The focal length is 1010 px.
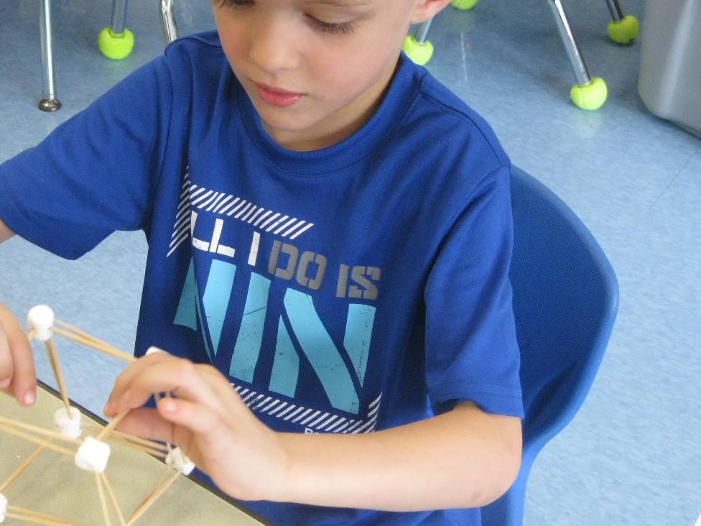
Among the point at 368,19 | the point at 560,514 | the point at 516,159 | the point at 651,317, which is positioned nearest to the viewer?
the point at 368,19

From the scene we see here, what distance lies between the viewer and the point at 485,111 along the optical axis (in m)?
2.56

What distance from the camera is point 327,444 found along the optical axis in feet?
2.19

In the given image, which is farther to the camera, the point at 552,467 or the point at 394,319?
the point at 552,467

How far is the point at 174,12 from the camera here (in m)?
2.86

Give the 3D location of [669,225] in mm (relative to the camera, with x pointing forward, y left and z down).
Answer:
(2229, -686, -80)

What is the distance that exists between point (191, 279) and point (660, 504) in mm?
987

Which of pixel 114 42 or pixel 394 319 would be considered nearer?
pixel 394 319

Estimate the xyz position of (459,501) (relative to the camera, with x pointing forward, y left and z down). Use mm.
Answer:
(738, -78, 172)

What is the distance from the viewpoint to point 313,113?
0.76 metres

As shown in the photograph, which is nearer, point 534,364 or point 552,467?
point 534,364

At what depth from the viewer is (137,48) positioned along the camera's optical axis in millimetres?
2634

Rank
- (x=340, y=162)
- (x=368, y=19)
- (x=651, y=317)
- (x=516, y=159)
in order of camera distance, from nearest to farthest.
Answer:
(x=368, y=19), (x=340, y=162), (x=651, y=317), (x=516, y=159)

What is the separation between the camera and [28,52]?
2545 millimetres

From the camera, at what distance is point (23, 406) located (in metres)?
0.67

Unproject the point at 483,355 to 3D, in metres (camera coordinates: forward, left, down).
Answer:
(0.76, -0.10, 0.07)

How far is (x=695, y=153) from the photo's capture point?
99.1 inches

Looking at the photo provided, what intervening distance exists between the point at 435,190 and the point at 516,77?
2.00 m

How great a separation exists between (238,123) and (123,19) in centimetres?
186

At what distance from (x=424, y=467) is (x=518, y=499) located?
0.30 metres

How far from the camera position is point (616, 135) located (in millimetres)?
2539

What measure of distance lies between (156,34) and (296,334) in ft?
6.59

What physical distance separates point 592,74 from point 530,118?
37 centimetres
